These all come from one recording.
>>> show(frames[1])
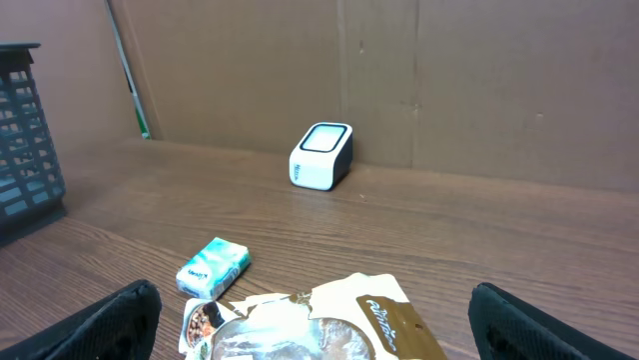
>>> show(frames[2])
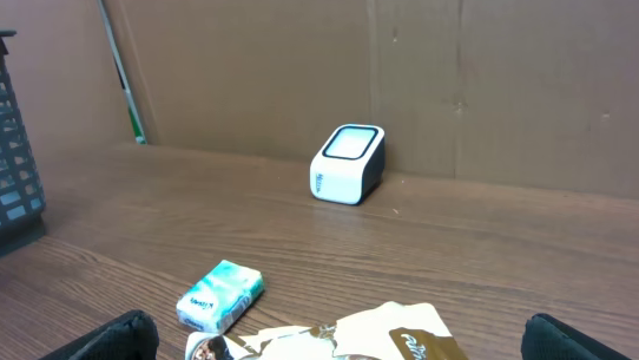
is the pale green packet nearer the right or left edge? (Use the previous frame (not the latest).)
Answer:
left
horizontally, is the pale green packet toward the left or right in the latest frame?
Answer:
left
